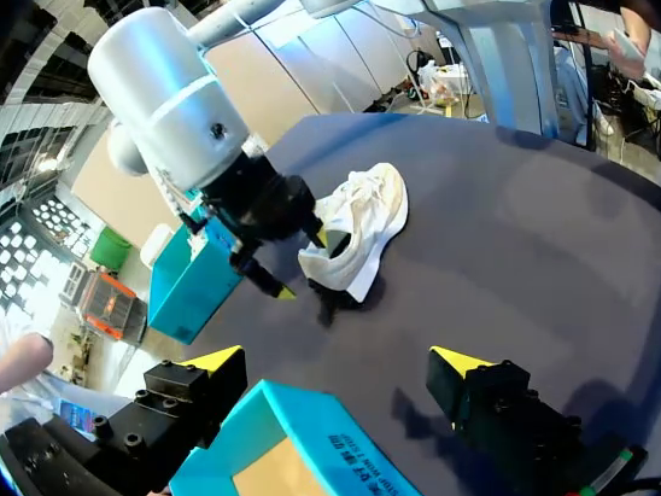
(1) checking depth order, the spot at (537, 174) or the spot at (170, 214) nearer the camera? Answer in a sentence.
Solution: Of the spot at (537, 174) and the spot at (170, 214), the one in front from the camera's view is the spot at (537, 174).
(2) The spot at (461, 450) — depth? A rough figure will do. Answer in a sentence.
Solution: The spot at (461, 450) lies at roughly 20 centimetres from the camera.
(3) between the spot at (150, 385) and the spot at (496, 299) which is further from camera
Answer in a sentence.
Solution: Of the pair the spot at (150, 385) and the spot at (496, 299), the one farther out is the spot at (496, 299).
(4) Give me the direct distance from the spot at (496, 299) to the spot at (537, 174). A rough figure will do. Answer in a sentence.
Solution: The distance separating the spot at (496, 299) and the spot at (537, 174) is roughly 26 centimetres.
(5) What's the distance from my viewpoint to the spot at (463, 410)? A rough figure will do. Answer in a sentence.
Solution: In camera coordinates, the spot at (463, 410) has a depth of 6 centimetres.
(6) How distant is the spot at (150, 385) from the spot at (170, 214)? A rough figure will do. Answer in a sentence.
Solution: In the real scene, the spot at (170, 214) and the spot at (150, 385) are separated by 282 centimetres, point to point.
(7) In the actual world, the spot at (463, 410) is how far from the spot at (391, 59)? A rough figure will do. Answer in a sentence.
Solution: The estimated distance from the spot at (391, 59) to the spot at (463, 410) is 317 centimetres.
